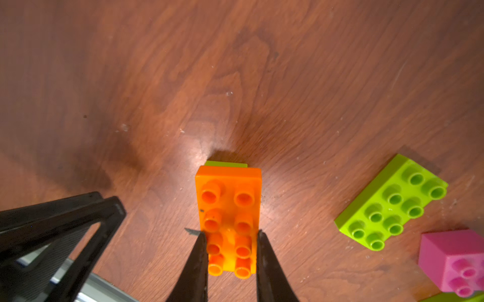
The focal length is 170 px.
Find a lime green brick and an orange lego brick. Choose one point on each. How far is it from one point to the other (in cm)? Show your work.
Lime green brick: at (392, 200), depth ≈ 11.3 cm
Orange lego brick: at (229, 187), depth ≈ 8.5 cm
Offset across the image ≈ 10.8 cm
Depth offset = 11.3 − 8.5 = 2.8 cm
Total distance = √(offset across the image² + depth offset²) = √(10.8² + 2.8²) = 11.2 cm
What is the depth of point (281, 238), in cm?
14.5
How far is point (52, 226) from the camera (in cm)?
8.3
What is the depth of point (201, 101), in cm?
11.7
